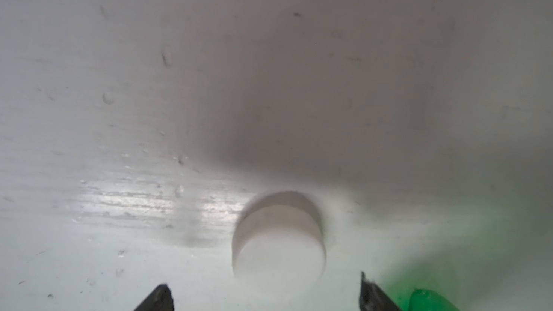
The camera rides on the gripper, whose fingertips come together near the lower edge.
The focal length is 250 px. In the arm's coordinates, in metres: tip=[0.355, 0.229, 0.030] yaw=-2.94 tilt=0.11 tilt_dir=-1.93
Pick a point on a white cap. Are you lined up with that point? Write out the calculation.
White cap: at (279, 243)
Spot straight below the gripper: (266, 267)
Error right in the image ≈ 0.005 m
Error up in the image ≈ 0.010 m
Image right, in the arm's axes = (cos(yaw), sin(yaw)) = (cos(-2.94), sin(-2.94)) = (-0.980, -0.200)
Image up, in the arm's axes = (-sin(yaw), cos(yaw)) = (0.200, -0.980)
Move = error right × image right + error up × image up = 0.005 × (-0.980, -0.200) + 0.010 × (0.200, -0.980) = (-0.003, -0.011) m
Goal = tip + move = (0.355, 0.229) + (-0.003, -0.011) = (0.352, 0.218) m
Distance to move = √((-0.003)² + (-0.011)²) = 0.011 m
Lined up (within 0.02 m)? 0.011 < 0.02, so yes
